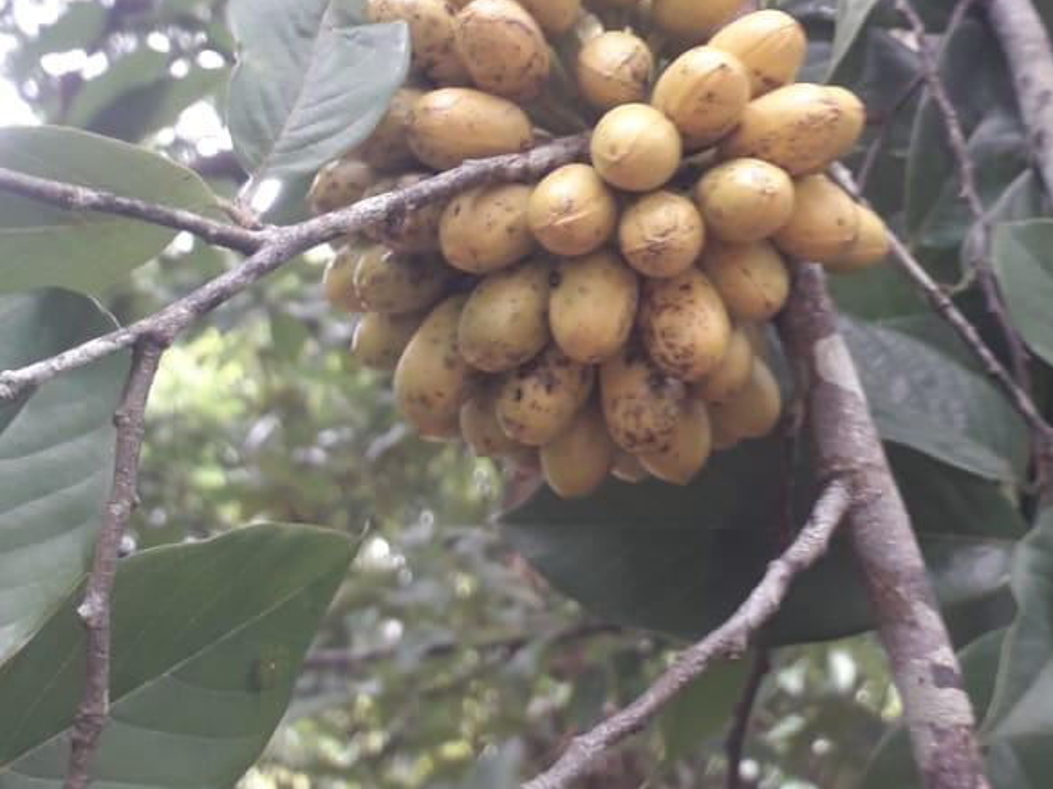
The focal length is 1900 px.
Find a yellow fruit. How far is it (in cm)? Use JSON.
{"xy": [797, 127], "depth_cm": 36.4}
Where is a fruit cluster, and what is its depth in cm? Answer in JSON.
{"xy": [611, 228], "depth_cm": 36.3}
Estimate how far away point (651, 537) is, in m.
0.416
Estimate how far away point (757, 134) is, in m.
0.368
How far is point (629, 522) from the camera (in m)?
0.417
